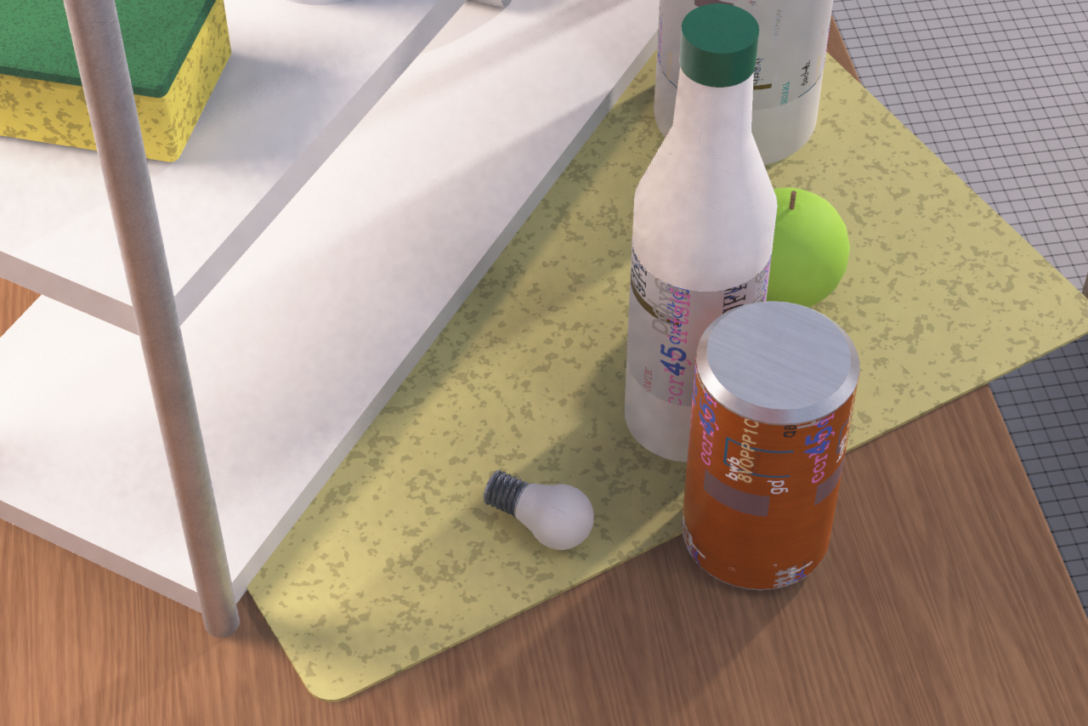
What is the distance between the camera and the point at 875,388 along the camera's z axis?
0.96m

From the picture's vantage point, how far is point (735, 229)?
0.82 m

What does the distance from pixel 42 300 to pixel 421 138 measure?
0.701ft

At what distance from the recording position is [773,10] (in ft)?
3.22

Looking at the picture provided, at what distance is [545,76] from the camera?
3.563 feet

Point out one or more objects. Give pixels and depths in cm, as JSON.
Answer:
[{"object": "bottle", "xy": [696, 225], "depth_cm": 81.9}]

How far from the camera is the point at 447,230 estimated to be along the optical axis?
100.8 cm

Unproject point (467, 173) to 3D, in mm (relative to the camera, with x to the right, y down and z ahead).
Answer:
(-39, -97, 1035)

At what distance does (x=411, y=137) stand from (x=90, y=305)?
13.42 inches

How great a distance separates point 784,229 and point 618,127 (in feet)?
0.53

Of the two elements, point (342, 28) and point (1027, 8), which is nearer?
point (342, 28)

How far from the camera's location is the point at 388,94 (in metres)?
1.08

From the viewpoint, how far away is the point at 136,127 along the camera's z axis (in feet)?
2.14

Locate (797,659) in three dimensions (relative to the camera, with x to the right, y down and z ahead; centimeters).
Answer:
(10.9, 12.7, 86.0)

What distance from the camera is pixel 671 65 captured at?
1.03 m

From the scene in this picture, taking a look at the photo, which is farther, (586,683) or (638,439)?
(638,439)

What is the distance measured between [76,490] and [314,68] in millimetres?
228

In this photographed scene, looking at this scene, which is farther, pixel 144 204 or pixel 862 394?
pixel 862 394
